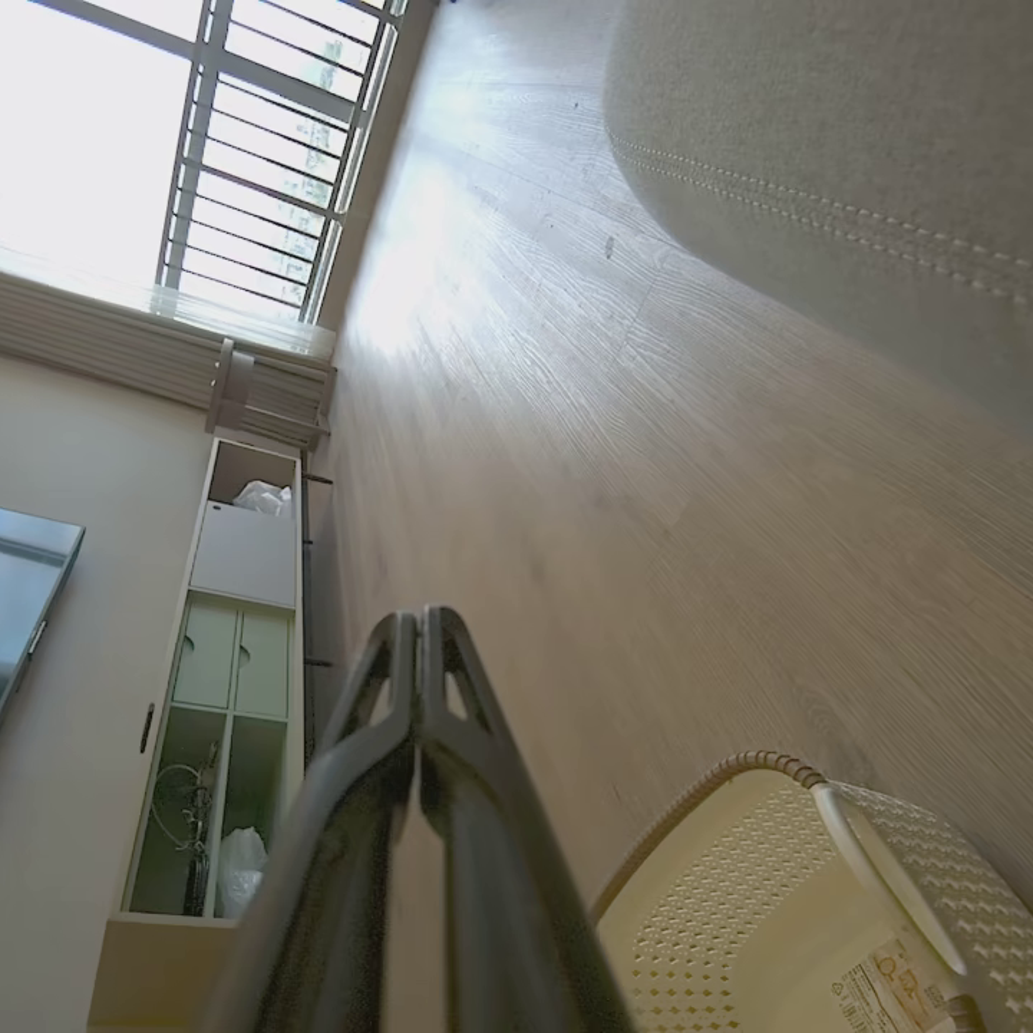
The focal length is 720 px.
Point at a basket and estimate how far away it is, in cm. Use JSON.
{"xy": [808, 913], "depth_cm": 51.6}
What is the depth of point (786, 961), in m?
0.525
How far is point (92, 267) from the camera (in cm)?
342.6
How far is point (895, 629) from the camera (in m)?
0.524
